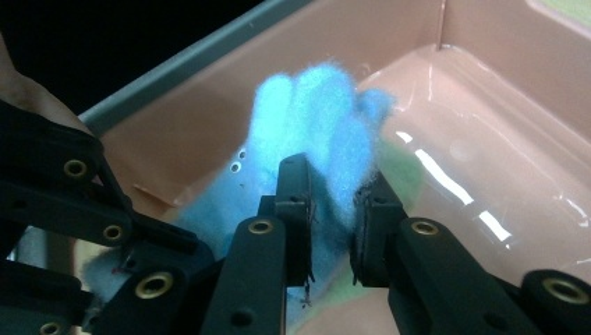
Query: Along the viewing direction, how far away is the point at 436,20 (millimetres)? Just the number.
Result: 200
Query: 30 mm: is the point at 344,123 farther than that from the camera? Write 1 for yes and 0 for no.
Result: 1
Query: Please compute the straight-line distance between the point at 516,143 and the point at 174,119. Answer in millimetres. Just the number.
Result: 200
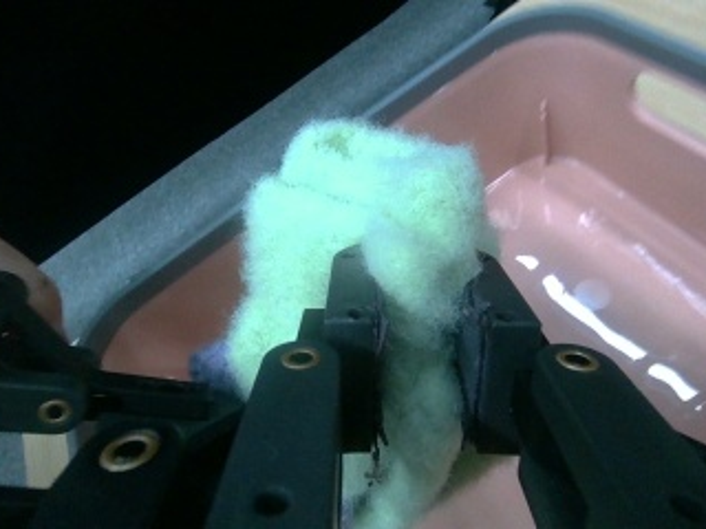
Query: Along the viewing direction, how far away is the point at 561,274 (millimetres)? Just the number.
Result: 229
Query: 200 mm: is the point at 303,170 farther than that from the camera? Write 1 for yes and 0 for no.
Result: 0
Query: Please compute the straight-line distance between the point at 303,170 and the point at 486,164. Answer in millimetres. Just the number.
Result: 184
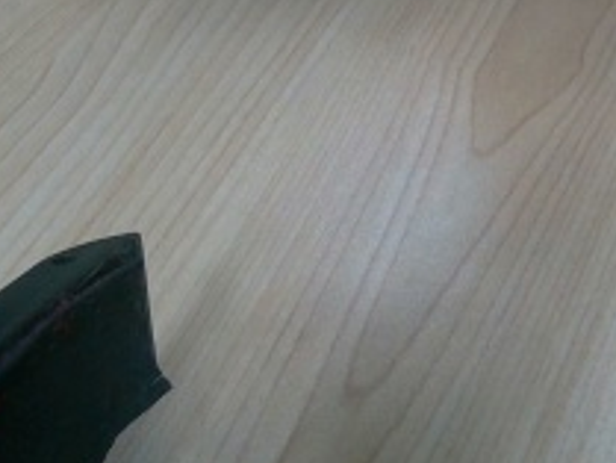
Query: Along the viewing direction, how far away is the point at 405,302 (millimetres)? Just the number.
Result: 126
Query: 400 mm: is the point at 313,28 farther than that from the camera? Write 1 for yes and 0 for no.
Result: 0
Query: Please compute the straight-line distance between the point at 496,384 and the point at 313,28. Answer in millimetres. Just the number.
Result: 109
